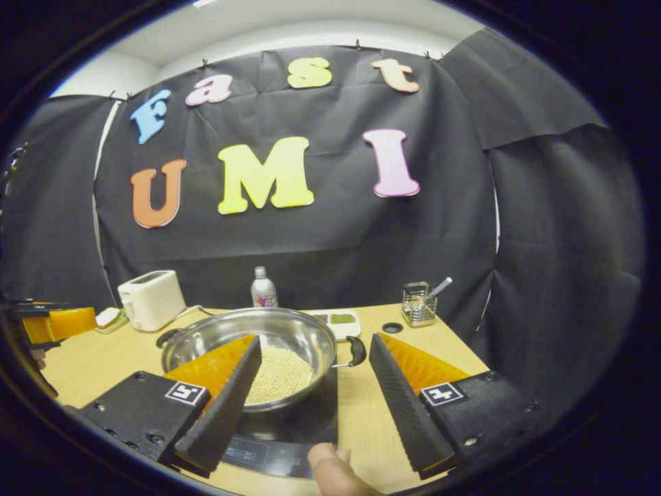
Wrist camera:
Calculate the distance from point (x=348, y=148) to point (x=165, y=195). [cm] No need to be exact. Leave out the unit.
76
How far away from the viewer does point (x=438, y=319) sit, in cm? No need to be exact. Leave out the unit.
51
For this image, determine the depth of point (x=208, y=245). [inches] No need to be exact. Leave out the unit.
30
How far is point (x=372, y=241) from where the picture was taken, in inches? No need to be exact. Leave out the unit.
30
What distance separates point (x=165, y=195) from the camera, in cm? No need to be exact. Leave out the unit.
69
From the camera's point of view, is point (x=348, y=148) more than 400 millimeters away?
yep
